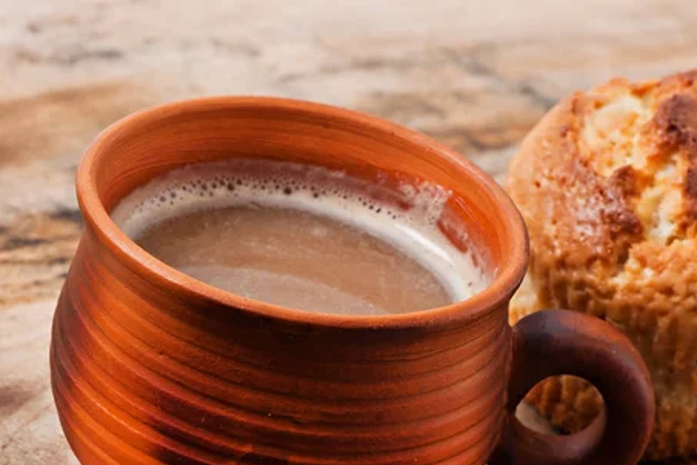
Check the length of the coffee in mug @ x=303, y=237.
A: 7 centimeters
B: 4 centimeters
A
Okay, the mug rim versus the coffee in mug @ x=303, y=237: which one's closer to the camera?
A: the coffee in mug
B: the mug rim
B
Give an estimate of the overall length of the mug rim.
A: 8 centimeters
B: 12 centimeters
A
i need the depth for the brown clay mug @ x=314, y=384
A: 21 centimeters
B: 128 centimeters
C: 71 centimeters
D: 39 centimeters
D
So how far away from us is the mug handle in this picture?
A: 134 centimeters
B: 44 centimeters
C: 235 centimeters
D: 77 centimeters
B
